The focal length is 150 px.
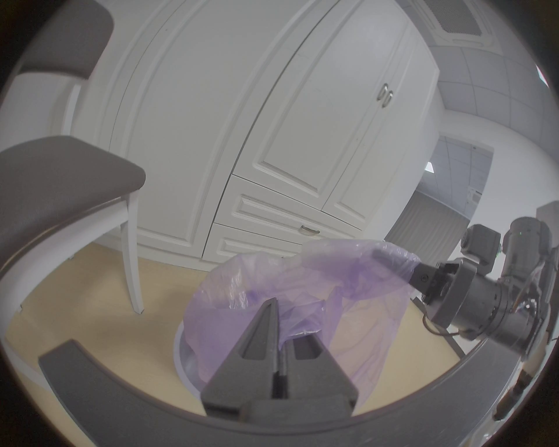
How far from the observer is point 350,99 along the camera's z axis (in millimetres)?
421

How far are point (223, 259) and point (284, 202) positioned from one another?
343 millimetres

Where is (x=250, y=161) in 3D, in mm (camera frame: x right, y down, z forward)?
(-85, -197, 446)

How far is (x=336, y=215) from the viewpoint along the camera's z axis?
690 millimetres

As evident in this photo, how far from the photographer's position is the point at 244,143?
1.354 ft

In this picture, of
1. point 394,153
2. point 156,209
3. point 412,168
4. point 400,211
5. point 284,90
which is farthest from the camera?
point 400,211

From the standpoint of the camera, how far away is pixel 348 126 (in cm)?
47.6

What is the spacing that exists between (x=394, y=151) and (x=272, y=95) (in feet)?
2.162

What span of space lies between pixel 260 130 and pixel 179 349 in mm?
545

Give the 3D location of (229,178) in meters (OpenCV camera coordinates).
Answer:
(-0.152, -0.144, 0.451)

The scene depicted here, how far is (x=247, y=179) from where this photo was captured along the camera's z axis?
47.2cm

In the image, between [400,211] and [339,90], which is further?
[400,211]

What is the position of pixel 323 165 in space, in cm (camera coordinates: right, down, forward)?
(17.3, -22.2, 53.4)

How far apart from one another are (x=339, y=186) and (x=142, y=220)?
770 millimetres

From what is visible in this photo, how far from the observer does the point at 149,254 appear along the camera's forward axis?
0.484 metres

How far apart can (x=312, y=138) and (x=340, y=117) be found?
142 millimetres

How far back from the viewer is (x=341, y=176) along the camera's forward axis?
58.4cm

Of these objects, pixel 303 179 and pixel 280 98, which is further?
pixel 303 179

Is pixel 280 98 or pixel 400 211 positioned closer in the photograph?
pixel 280 98

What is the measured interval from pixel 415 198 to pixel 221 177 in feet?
23.474

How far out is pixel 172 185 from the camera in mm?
399

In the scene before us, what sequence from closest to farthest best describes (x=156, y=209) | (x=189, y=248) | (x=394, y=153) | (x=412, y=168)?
(x=156, y=209) → (x=189, y=248) → (x=394, y=153) → (x=412, y=168)

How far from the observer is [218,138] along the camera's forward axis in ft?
1.248
